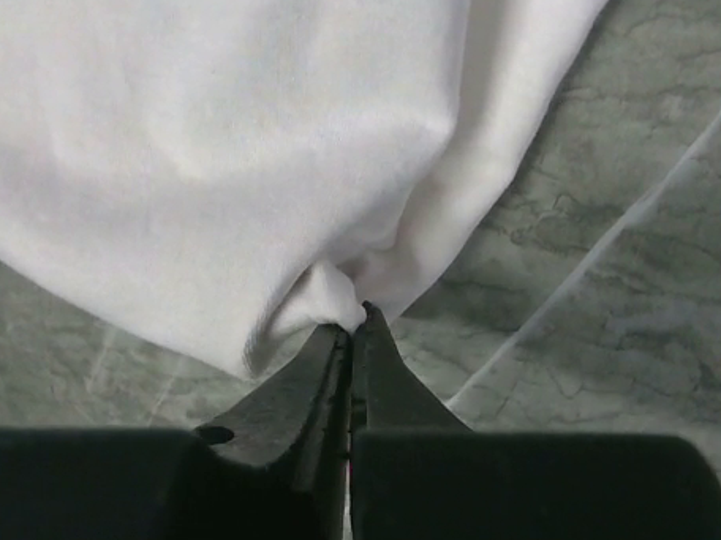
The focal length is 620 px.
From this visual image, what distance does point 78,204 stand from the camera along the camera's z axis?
0.514 feet

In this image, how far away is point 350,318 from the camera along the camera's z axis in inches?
5.30

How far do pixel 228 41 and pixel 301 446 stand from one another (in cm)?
9.4

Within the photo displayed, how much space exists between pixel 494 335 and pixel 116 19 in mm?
119

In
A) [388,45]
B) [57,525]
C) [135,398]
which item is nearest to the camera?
[57,525]

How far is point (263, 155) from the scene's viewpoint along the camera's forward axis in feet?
0.45

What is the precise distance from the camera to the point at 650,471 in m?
0.03

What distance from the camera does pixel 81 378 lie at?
9.89 inches

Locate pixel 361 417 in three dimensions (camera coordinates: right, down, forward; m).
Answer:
(0.000, 0.020, 0.084)

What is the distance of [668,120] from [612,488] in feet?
0.35

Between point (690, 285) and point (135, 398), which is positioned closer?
point (690, 285)

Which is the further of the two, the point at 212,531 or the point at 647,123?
the point at 647,123

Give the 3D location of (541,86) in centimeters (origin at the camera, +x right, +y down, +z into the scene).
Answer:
(3.6, -3.7, 12.3)

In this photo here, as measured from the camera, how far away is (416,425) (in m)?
0.08

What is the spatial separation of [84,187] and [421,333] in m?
0.09

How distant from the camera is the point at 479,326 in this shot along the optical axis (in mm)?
159

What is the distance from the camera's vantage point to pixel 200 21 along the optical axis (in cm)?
13.4

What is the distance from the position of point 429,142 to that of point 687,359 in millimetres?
76

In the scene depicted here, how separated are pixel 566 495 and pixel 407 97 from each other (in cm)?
10.2

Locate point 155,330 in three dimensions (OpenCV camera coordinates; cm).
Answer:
(-5.2, 1.5, 15.9)

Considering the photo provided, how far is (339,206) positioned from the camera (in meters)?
0.13

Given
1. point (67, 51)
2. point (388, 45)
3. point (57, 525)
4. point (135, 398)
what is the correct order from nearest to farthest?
point (57, 525) < point (388, 45) < point (67, 51) < point (135, 398)

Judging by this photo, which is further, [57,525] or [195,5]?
[195,5]
